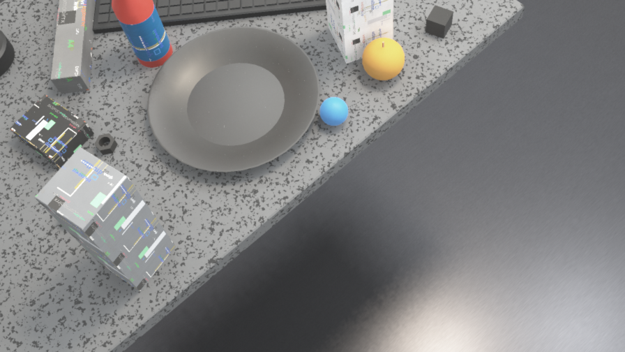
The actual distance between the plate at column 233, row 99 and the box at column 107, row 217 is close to thirty-three centimetres.
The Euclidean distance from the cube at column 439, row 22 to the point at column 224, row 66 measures thirty-two centimetres.
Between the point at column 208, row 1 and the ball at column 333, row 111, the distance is thirty centimetres.
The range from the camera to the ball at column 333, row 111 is ninety-seven centimetres.
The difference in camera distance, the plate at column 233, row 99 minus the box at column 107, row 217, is twenty-seven centimetres.
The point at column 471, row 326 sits one hundred fifty-nine centimetres from the camera.
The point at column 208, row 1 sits one hundred eleven centimetres from the camera.
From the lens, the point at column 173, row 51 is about one hundred nine centimetres away.
